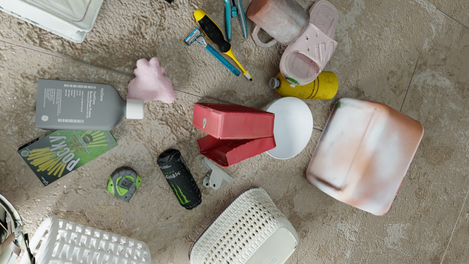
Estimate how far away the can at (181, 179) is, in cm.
72.5
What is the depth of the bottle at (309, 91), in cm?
79.5
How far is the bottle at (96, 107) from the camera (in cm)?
59.9
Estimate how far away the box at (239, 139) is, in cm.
69.5
